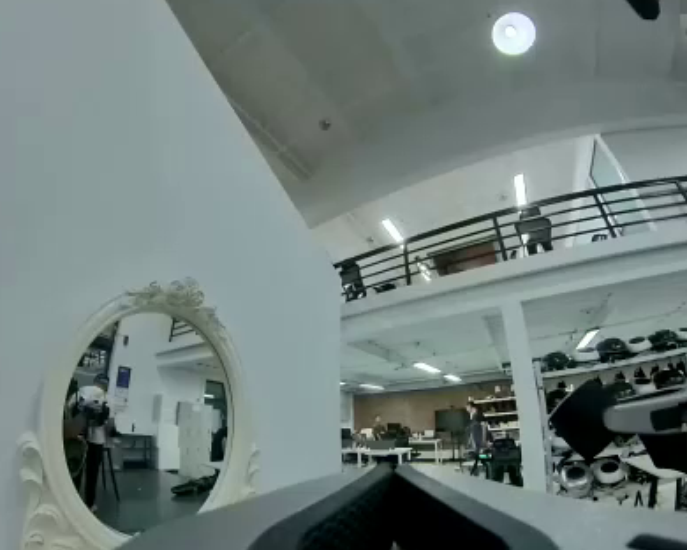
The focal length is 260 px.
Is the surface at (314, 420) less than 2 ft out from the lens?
Nope.
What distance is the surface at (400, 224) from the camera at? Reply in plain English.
About 18.1 ft from the camera.
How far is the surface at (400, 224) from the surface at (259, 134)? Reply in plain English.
It's about 10.2 ft.
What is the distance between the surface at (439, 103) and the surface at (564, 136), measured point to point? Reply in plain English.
roughly 6.4 ft
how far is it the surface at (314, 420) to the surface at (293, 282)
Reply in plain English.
Roughly 1.9 ft in a straight line.
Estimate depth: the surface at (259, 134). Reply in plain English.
14.8 ft, roughly.
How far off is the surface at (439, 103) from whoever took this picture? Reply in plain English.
Roughly 12.1 ft.
